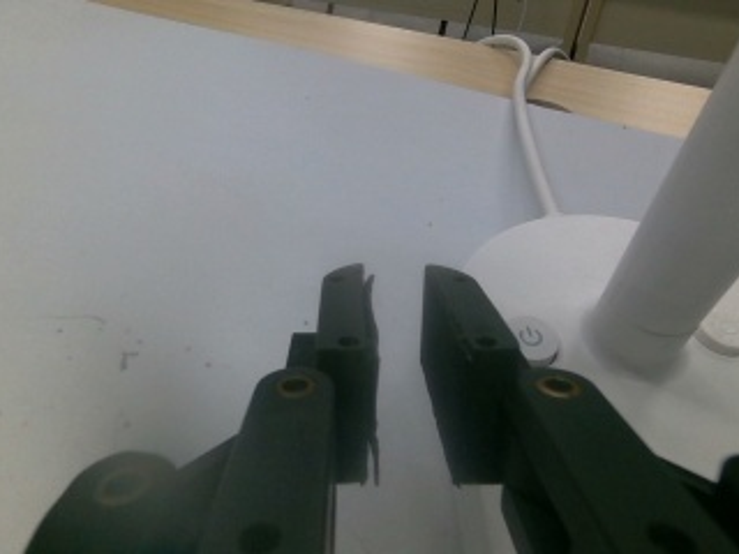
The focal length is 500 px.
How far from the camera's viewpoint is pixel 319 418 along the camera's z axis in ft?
0.22

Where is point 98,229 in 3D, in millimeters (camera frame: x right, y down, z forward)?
(-117, -20, 212)

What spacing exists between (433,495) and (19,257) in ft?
0.61

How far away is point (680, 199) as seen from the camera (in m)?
0.10

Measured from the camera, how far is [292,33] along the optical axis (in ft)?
1.21

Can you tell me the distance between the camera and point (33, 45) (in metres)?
0.34

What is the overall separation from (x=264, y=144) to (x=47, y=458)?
0.17 metres

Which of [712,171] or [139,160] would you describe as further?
[139,160]

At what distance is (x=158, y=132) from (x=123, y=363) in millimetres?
145

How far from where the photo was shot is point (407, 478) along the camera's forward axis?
142mm

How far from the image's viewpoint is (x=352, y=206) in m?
0.22

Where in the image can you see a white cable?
[525,105]

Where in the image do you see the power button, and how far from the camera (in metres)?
(532, 338), 0.135 metres

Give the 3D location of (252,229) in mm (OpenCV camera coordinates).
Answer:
(-49, -20, 211)

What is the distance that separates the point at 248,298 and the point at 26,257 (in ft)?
0.33

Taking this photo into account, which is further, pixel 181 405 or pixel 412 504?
pixel 181 405

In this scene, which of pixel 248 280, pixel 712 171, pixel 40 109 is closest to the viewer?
pixel 712 171

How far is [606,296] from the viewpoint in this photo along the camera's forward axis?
130 mm

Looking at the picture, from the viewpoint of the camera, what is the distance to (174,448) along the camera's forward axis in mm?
148
